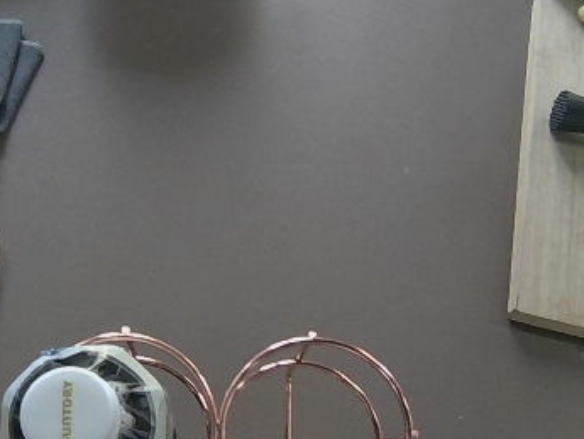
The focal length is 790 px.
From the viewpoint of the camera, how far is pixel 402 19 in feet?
2.39

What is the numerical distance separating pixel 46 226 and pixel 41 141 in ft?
0.25

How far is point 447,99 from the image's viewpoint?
687 mm

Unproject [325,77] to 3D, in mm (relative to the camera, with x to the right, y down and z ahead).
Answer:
(28, -119, 683)

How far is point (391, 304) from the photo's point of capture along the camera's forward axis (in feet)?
1.90

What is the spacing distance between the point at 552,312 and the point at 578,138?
0.17 m

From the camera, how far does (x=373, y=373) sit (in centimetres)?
55.0

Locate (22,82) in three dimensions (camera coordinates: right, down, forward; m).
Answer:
(-0.217, -0.111, 0.632)

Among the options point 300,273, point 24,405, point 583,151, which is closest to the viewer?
point 24,405

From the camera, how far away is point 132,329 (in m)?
0.54

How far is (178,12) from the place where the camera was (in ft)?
2.29

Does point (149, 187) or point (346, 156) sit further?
point (346, 156)

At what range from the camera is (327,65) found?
69.0 cm

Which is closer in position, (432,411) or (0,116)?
(432,411)

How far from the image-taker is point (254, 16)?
2.320 ft

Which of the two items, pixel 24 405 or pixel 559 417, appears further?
pixel 559 417

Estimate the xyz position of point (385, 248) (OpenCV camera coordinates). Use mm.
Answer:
(70, 22, 604)

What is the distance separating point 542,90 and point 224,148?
27.6 centimetres

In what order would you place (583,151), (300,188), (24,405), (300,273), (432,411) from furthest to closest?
1. (583,151)
2. (300,188)
3. (300,273)
4. (432,411)
5. (24,405)

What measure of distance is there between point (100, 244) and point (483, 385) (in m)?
0.29

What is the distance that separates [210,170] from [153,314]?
131mm

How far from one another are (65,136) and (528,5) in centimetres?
43.7

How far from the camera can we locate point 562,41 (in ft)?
2.39
